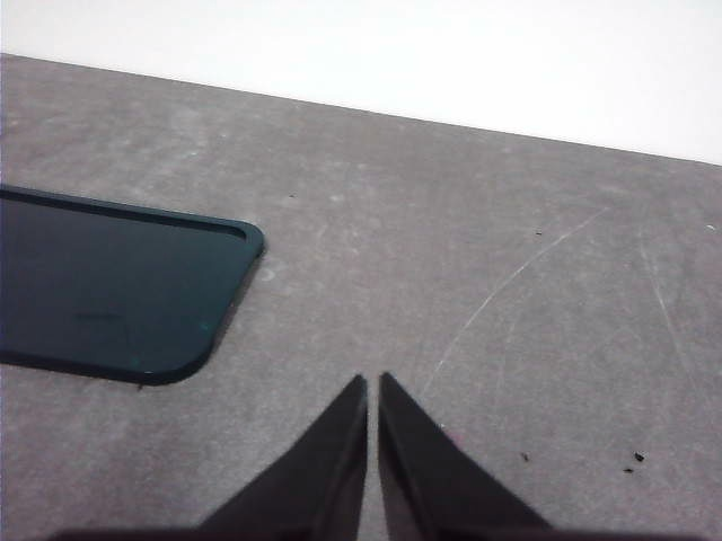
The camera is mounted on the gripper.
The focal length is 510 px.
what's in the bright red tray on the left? the tray is dark, not red, and it looks empty
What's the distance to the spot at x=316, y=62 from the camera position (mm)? 652 mm
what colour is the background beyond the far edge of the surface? white
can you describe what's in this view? a dark, shallow tray with rounded corners sits on a scuffed grey-brown surface, partly cut off at the left edge. the dark tips of a gripper poke in blurrily at the bottom. past the far edge of the surface it's just plain bright white.
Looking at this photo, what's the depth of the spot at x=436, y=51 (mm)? 632 mm
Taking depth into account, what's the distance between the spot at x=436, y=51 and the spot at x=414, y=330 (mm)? 442 mm
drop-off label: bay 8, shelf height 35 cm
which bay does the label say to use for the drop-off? bay 8
